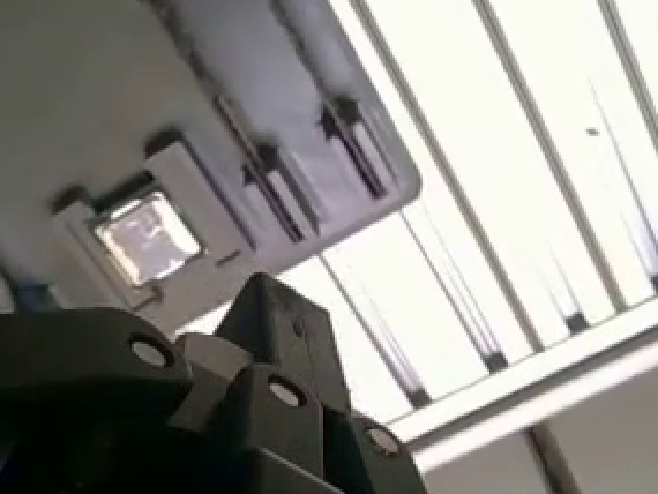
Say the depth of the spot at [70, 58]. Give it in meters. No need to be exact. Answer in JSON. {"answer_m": 0.35}
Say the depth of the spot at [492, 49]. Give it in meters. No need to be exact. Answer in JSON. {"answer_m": 0.37}
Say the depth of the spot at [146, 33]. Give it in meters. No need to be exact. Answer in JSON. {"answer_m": 0.35}
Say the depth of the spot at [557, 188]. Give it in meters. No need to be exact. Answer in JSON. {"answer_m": 0.39}
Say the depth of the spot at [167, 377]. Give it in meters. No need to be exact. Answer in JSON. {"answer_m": 0.11}
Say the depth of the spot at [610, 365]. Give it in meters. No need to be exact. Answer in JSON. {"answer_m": 0.43}
